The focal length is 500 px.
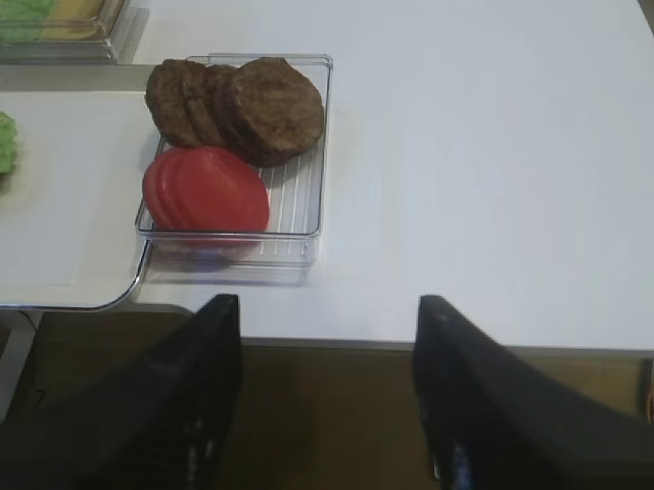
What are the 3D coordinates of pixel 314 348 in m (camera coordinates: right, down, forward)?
(-0.012, 0.088, 0.368)

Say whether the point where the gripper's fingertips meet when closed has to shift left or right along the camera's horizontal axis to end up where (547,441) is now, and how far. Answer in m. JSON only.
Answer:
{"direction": "right", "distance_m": 0.026}

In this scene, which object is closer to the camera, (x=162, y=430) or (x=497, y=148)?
(x=162, y=430)

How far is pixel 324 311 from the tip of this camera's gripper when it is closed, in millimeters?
251

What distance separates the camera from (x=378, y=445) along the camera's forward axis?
1.060 metres

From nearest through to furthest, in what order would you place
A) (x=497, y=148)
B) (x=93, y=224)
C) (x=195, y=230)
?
(x=195, y=230)
(x=93, y=224)
(x=497, y=148)

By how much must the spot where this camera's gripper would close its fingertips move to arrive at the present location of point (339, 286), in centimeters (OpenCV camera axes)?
(0.8, 1.8, 25.9)

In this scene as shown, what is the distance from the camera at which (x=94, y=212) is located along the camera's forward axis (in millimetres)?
421

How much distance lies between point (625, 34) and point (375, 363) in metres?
0.834

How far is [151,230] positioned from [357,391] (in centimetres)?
86.8

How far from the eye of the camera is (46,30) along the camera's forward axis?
465 mm

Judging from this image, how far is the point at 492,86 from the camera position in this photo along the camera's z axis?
1.609 ft

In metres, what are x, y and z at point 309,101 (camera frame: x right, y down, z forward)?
(-0.018, -0.112, 0.436)

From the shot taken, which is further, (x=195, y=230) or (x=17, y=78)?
(x=17, y=78)

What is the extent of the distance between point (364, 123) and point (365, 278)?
162 millimetres

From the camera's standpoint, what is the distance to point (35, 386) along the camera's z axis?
112.0cm

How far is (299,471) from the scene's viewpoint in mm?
1038

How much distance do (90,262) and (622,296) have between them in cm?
40.6

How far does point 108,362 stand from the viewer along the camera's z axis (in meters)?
1.142

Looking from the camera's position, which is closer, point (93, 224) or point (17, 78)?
point (93, 224)

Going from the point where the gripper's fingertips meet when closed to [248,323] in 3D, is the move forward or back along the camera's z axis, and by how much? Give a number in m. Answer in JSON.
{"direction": "forward", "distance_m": 0.245}

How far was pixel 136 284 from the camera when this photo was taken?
1.188 ft

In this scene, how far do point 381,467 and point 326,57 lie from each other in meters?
0.882

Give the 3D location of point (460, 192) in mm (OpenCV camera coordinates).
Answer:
(111, -32, 424)

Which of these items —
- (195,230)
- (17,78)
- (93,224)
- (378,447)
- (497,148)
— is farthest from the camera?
(378,447)

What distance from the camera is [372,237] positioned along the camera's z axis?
40.4 cm

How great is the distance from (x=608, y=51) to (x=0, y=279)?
0.594 meters
